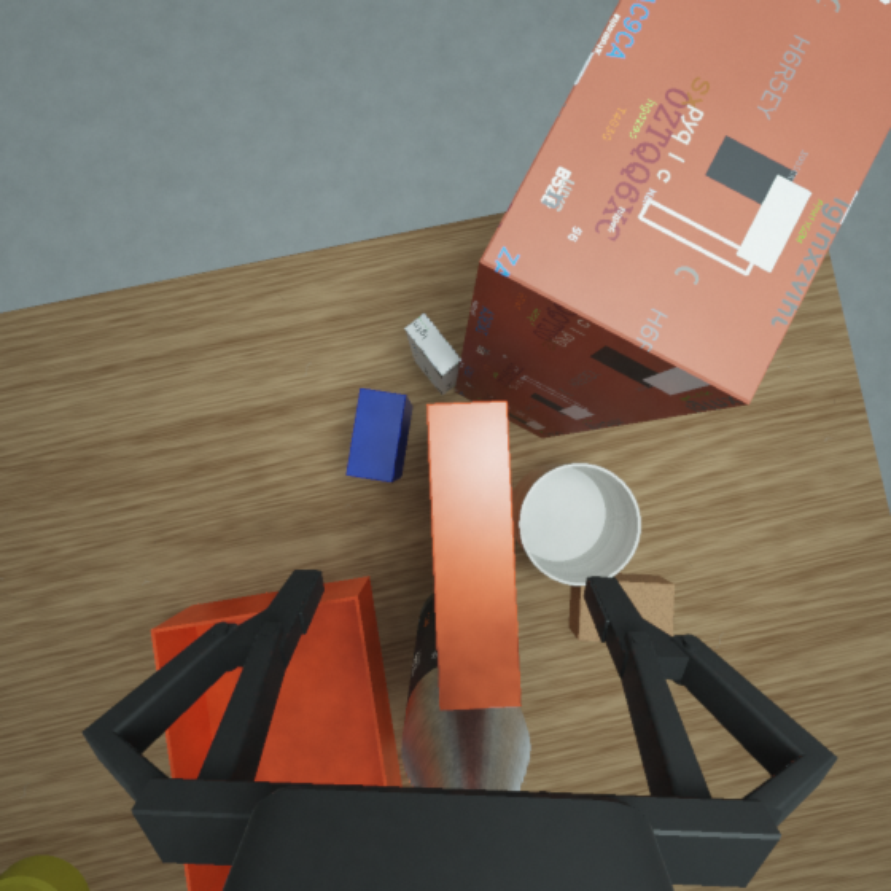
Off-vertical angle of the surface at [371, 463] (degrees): 90
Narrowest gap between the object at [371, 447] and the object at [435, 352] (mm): 27
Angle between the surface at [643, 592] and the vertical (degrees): 89
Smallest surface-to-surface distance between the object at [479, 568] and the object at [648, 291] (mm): 20
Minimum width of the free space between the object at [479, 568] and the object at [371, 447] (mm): 23
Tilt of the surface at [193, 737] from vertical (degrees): 0
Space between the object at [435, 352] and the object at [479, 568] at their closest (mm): 31
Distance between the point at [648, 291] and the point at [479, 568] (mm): 125
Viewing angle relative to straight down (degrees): 1
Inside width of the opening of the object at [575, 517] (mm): 89
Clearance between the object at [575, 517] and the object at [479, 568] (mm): 26
